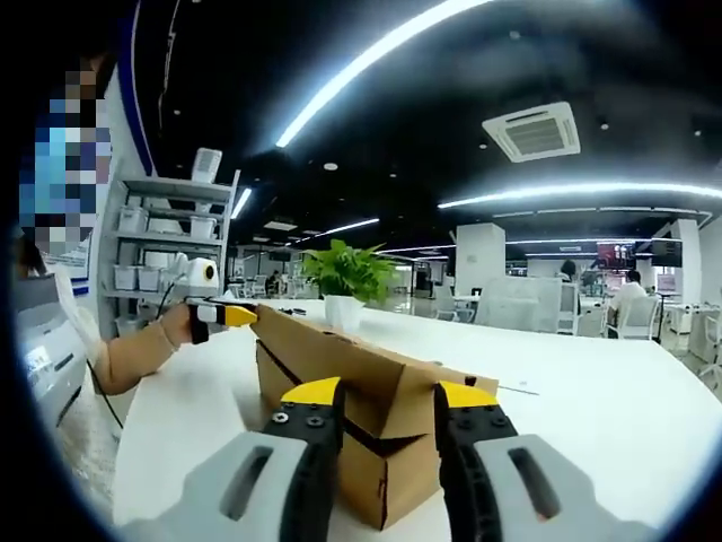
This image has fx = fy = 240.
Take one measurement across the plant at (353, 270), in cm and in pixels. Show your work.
Physical size ≈ 34.5 cm
Endpoints: (304, 264), (391, 276)
Size in pixels = √((391 − 304)² + (276 − 264)²) = 88 px
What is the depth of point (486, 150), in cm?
247.3
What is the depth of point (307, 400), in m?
0.083
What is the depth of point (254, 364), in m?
0.427
